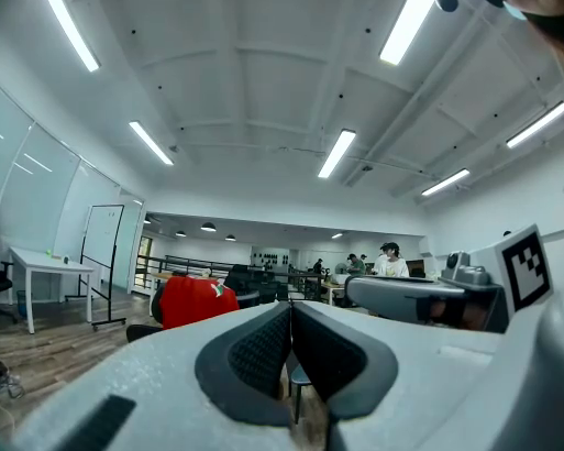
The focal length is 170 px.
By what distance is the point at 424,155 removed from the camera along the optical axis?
2927 mm

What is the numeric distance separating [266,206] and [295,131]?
6.558 ft

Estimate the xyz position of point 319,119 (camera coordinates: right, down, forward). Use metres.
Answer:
(0.680, -1.977, 2.714)

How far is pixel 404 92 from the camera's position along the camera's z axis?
187.1cm

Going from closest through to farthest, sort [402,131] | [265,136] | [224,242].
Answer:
1. [402,131]
2. [265,136]
3. [224,242]

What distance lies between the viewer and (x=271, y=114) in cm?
291.4

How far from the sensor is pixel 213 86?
2268 millimetres

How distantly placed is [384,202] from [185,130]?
5842mm

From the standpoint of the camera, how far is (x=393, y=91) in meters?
1.93

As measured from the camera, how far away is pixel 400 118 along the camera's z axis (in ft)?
7.01

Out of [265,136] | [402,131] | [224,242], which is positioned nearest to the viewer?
[402,131]

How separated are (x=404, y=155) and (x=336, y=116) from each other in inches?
75.08

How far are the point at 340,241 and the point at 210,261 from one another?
16.096 ft

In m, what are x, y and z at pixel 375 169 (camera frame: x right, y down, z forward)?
(2.492, -1.488, 3.927)

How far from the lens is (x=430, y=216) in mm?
4443

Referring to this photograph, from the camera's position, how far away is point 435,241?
4.18 m

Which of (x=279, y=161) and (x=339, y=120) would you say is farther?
(x=279, y=161)

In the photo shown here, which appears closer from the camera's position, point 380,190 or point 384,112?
point 384,112

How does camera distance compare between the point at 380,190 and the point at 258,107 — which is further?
the point at 380,190

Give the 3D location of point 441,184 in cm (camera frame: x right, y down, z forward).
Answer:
(354.5, -91.0, 273.7)

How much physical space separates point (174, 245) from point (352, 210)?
23.058 feet

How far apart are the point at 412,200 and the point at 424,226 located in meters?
0.98

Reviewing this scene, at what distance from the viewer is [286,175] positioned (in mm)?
4583
